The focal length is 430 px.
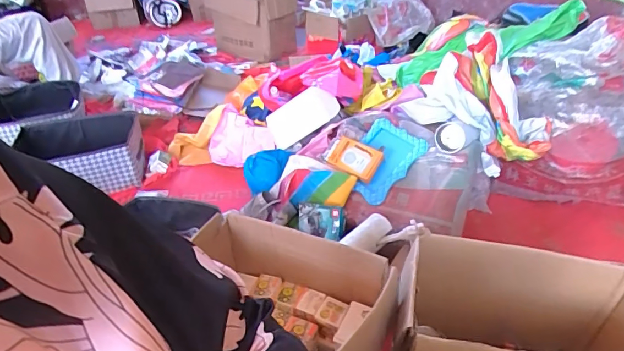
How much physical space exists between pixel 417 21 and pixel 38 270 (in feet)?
9.36

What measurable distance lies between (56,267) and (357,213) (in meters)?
0.99

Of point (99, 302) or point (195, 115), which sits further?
point (195, 115)

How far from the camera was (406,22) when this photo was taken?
2.68m

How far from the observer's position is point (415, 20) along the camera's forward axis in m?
2.69

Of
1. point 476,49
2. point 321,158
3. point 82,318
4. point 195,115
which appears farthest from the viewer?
point 195,115

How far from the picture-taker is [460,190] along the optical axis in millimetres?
1068

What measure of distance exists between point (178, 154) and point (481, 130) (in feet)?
3.97

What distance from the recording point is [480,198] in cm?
135.6

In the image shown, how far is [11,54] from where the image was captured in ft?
6.90

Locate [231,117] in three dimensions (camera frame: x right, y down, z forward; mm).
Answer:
(-328, -236, 1759)

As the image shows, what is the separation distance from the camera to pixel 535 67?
3.677ft

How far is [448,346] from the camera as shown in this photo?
0.58 meters

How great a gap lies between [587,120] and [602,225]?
1.236 feet

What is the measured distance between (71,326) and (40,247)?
0.111 ft

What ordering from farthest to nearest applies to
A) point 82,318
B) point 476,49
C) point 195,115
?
1. point 195,115
2. point 476,49
3. point 82,318

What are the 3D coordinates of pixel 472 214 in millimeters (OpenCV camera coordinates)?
(495, 121, 1329)

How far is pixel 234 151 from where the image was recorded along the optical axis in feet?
5.27

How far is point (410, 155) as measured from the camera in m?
1.15

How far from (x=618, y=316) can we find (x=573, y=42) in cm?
70.4

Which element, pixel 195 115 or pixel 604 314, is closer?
pixel 604 314

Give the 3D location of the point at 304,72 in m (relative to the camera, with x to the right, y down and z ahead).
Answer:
(-0.027, -0.347, 1.455)

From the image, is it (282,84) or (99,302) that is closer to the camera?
(99,302)
